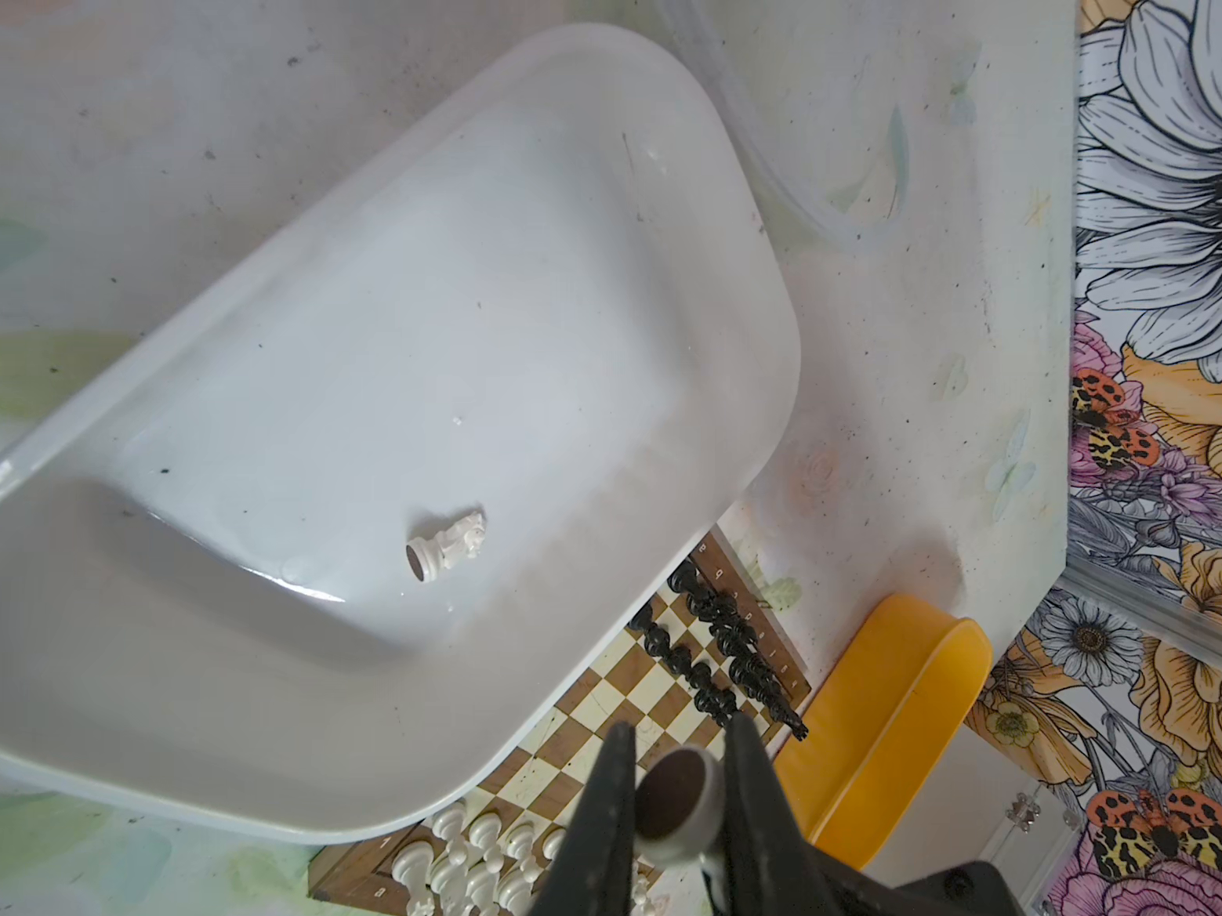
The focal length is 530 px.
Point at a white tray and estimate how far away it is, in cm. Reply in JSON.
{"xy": [509, 334], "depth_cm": 21.6}
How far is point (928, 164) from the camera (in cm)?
33.0
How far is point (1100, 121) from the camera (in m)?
0.43
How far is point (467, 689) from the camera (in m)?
0.23
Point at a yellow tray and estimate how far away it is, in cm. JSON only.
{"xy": [897, 696], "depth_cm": 42.0}
